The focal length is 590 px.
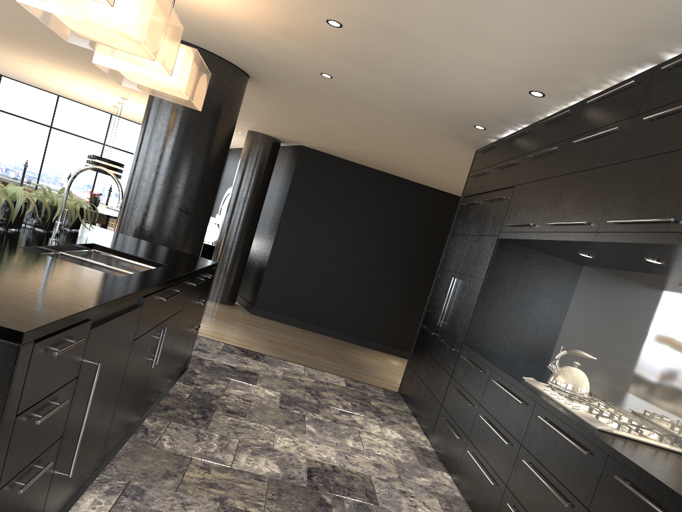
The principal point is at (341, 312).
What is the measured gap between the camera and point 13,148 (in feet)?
41.3

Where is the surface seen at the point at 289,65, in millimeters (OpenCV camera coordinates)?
(-422, -2019, 4803)

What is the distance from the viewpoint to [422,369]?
5303 millimetres

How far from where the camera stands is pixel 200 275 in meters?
3.74

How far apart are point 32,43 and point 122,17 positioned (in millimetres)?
6113

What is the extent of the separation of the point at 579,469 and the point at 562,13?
199 cm

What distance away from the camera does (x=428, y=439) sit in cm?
460

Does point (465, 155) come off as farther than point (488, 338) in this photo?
Yes

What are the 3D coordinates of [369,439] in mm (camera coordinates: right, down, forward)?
(204, 897, 4149)

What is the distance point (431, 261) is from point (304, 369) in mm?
4368

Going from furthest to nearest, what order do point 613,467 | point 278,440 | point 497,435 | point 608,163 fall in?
1. point 278,440
2. point 497,435
3. point 608,163
4. point 613,467

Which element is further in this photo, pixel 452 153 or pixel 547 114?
pixel 452 153

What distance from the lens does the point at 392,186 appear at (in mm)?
9187

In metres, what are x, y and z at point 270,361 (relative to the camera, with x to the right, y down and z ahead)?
(-0.67, 0.46, 5.58)

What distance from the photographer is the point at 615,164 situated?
291cm

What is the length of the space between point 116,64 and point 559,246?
282 centimetres

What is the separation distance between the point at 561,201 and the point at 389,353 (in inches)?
247

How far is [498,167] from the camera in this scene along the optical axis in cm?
474

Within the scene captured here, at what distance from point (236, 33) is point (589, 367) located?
348 cm

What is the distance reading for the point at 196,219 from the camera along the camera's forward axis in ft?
18.2

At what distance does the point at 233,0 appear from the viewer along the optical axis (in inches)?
146

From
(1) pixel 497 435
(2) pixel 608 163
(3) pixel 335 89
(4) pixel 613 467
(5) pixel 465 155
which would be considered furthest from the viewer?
(5) pixel 465 155

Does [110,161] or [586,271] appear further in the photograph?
[110,161]
